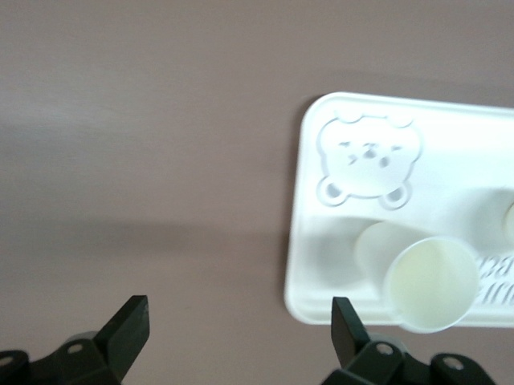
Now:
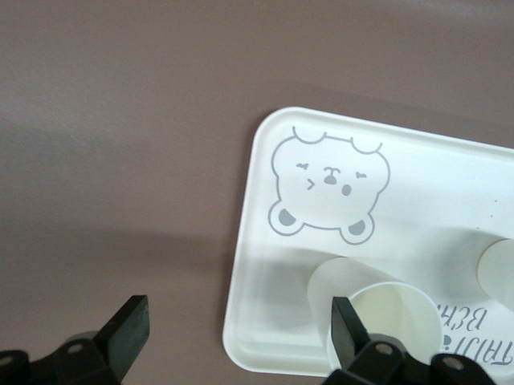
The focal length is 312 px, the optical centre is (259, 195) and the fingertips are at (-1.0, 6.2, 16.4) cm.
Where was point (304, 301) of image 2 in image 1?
[354, 261]
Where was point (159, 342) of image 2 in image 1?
[222, 308]
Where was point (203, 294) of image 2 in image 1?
[265, 263]
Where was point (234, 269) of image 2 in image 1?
[290, 239]
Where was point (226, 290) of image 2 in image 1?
[284, 258]
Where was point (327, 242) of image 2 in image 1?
[370, 209]
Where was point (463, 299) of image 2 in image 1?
[492, 250]
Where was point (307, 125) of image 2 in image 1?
[347, 107]
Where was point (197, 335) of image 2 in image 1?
[263, 298]
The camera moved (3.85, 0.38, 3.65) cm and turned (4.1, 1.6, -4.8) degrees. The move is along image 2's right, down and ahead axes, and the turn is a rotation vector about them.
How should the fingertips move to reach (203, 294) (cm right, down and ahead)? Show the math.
In image 1: (265, 263)
Lens distortion: small
Corrected for the turn = (265, 263) rotated by (-4.1, -1.6, 4.8) degrees = (250, 287)
Disparity in x = 250 - 203 = 47 px
Pixels from centre = 250 - 259 = -9 px
Depth = (focal length * move right - pixels from centre * move ahead) / disparity = (312 * 3.85 - (-9) * 3.65) / 47 = (1201.2 - (-32.85)) / 47 = 1234.05 / 47 = 26.3 cm
Right of the camera = (x - centre x) * depth / focal length = (203 - 259) * 26.3 / 312 = -4.7 cm
Down from the camera = (y - centre y) * depth / focal length = (294 - 195) * 26.3 / 312 = 8.3 cm
From the fingertips = (right, down, depth) - fingertips = (-4.7, 8.3, 26.3) - (-1.0, 6.2, 16.4) = (-3.7, 2.1, 9.9) cm
Between the fingers? no
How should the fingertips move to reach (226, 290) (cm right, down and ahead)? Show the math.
In image 1: (284, 258)
Lens distortion: small
Corrected for the turn = (284, 258) rotated by (-4.1, -1.6, 4.8) degrees = (269, 283)
Disparity in x = 269 - 226 = 43 px
Pixels from centre = 269 - 259 = 10 px
Depth = (focal length * move right - pixels from centre * move ahead) / disparity = (312 * 3.85 - 10 * 3.65) / 43 = (1201.2 - 36.5) / 43 = 1164.7 / 43 = 27.1 cm
Right of the camera = (x - centre x) * depth / focal length = (226 - 259) * 27.1 / 312 = -2.9 cm
Down from the camera = (y - centre y) * depth / focal length = (290 - 195) * 27.1 / 312 = 8.3 cm
From the fingertips = (right, down, depth) - fingertips = (-2.9, 8.3, 27.1) - (-1.0, 6.2, 16.4) = (-1.9, 2.1, 10.7) cm
Between the fingers? no
